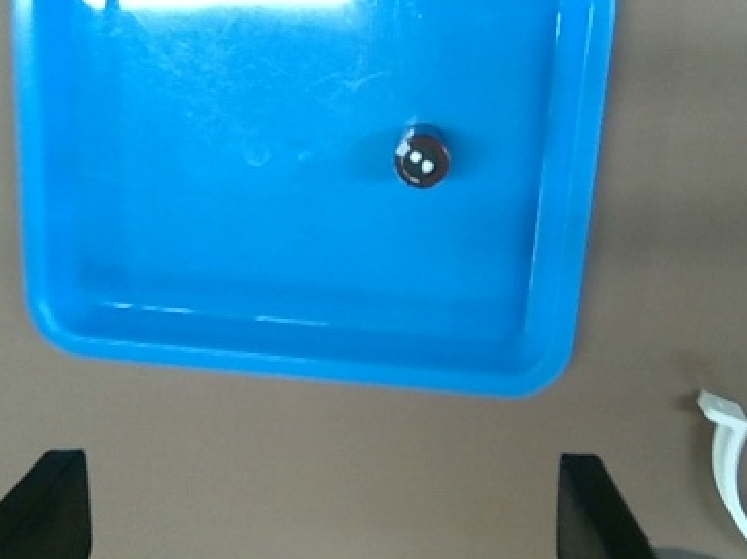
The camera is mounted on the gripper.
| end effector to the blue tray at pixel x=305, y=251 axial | 33.5 cm |
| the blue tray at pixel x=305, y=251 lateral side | Left |
